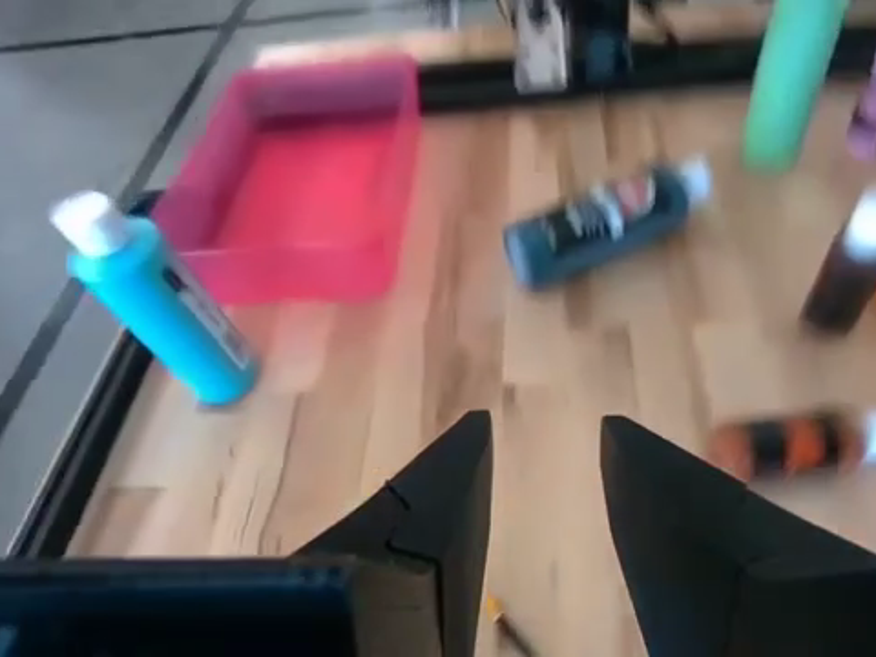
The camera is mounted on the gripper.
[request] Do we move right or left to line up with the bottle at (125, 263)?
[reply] left
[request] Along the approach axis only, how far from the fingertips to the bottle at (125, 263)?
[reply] roughly 21.3cm
